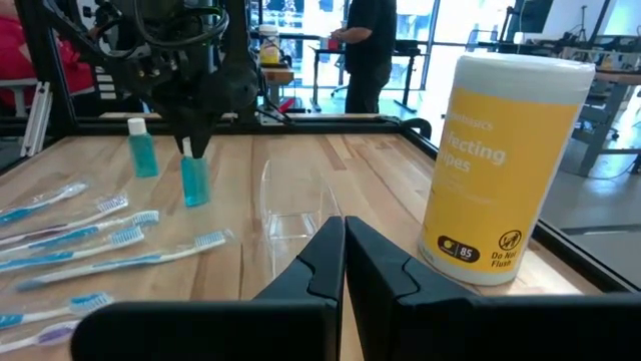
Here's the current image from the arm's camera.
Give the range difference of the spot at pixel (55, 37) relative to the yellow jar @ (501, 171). 318mm farther.
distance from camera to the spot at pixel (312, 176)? Around 539mm.
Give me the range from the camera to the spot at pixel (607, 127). Depth: 2606mm.
